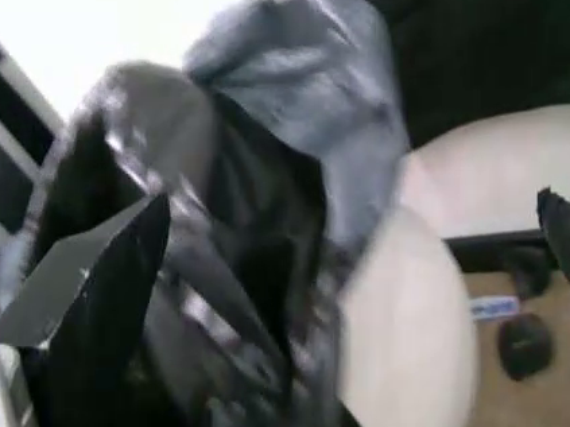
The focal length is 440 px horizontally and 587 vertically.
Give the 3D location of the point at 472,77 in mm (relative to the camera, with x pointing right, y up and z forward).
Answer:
(179, 98, 406)

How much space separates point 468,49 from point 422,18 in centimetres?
4.8

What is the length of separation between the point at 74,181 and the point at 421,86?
1.063 ft

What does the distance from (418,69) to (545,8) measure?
0.12m

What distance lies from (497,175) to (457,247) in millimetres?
125

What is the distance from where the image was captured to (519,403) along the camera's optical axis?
49.1cm

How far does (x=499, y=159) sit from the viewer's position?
484 mm

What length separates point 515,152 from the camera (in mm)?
466

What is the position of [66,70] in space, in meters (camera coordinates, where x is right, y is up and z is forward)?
(-0.352, 0.173, 0.712)

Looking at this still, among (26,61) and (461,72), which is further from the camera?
(26,61)

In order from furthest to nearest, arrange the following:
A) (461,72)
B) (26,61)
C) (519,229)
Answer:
(26,61) > (519,229) > (461,72)

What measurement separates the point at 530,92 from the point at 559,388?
0.850 feet

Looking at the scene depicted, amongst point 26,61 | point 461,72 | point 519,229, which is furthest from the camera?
point 26,61

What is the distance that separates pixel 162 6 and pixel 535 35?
1.375 ft

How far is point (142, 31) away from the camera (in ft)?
1.92

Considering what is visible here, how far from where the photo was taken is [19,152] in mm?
1166

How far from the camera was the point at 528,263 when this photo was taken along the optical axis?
54.2 cm

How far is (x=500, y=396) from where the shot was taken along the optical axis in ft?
1.67

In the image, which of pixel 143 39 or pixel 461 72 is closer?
pixel 461 72

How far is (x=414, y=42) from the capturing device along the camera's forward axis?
408mm

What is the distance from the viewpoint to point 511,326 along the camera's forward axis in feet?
1.74

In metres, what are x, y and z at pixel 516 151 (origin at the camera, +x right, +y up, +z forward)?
(0.255, 0.051, 0.465)
